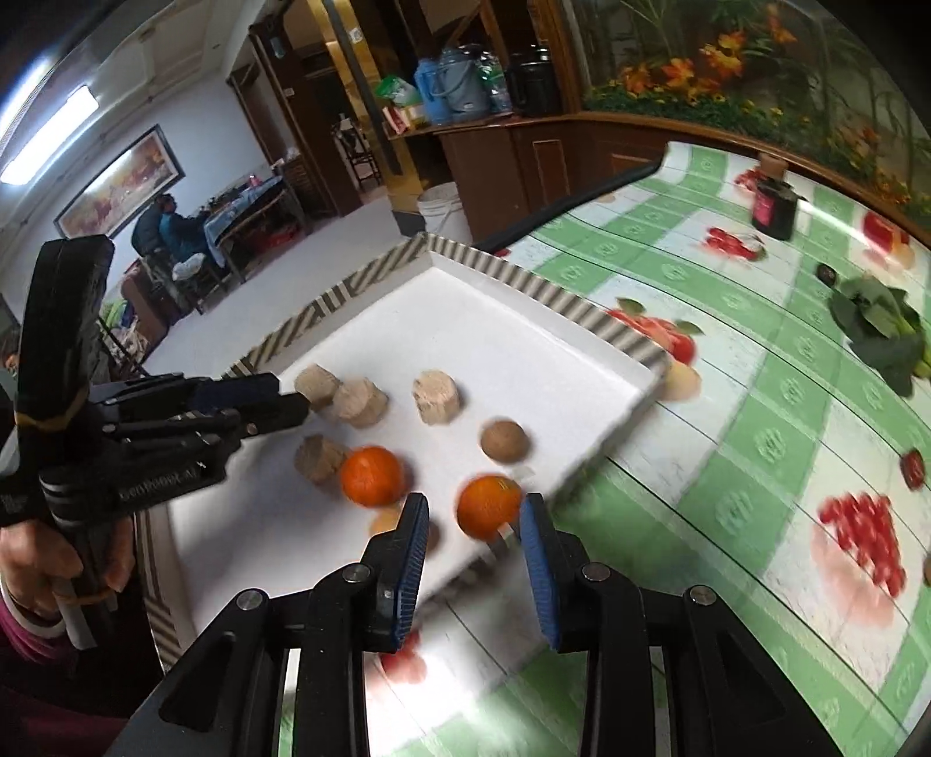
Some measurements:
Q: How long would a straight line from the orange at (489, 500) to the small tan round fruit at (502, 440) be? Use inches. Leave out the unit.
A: 1.4
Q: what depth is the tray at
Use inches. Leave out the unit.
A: 8.7
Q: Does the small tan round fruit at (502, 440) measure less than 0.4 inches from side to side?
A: no
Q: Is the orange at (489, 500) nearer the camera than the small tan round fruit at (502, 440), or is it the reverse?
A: orange
